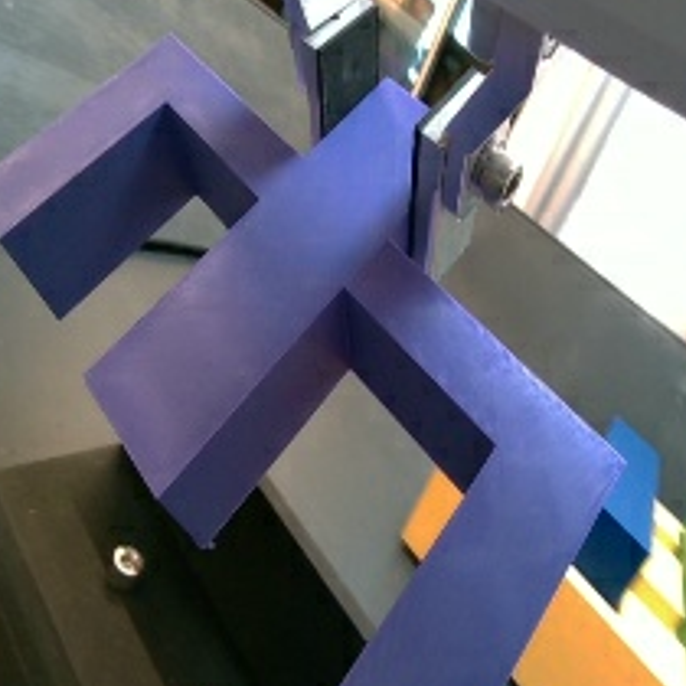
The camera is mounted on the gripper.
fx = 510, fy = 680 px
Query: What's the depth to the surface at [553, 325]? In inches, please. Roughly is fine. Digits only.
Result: 21
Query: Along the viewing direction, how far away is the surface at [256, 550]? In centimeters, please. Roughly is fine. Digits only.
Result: 18
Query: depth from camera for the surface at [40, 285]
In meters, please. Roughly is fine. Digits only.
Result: 0.21
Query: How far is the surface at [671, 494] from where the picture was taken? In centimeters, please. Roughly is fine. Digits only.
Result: 47
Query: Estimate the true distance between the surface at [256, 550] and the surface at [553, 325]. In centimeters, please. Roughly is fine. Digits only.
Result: 44
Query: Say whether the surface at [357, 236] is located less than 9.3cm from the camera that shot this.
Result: no
